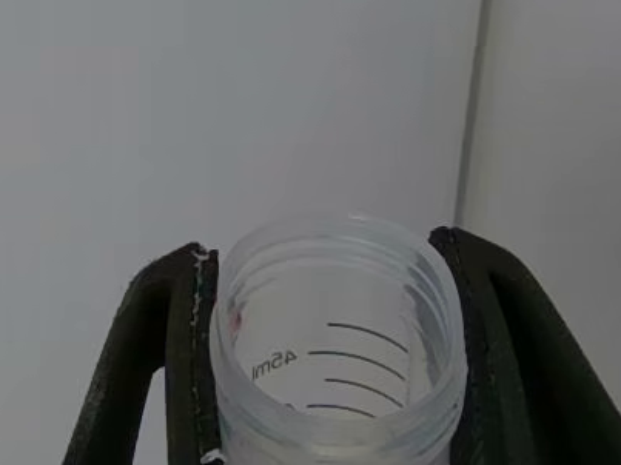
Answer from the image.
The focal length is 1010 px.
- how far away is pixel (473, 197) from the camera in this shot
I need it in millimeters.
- It's about 349 millimeters away.
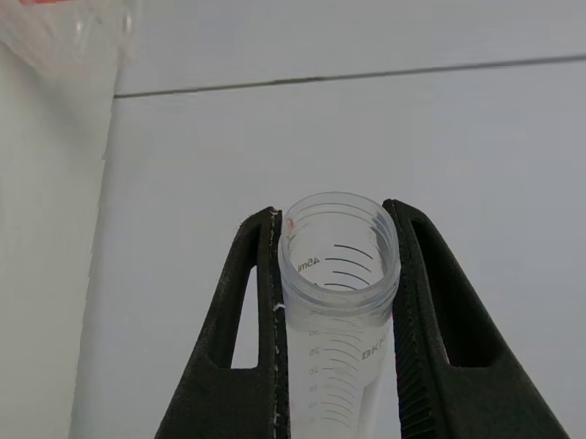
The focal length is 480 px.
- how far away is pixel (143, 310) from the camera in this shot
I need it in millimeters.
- It's about 386 millimeters away.
